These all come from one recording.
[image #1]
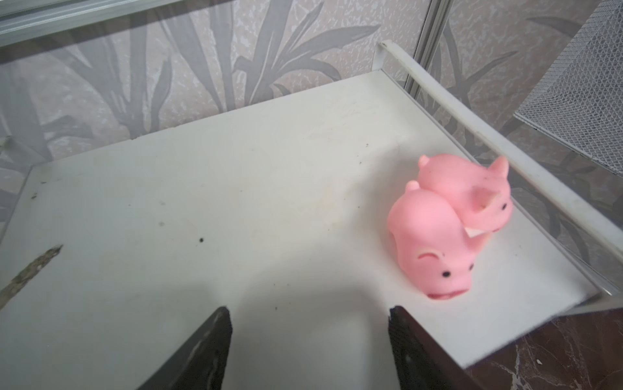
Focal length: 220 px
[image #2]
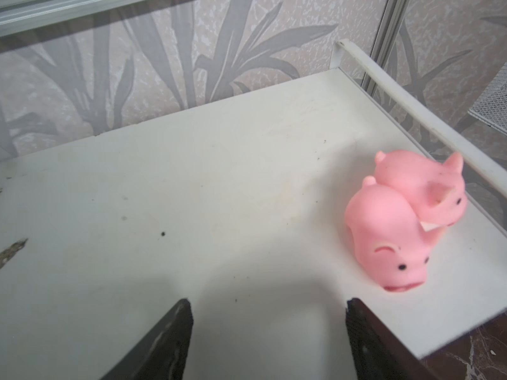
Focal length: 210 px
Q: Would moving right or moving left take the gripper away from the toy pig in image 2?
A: left
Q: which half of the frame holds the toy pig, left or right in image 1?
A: right
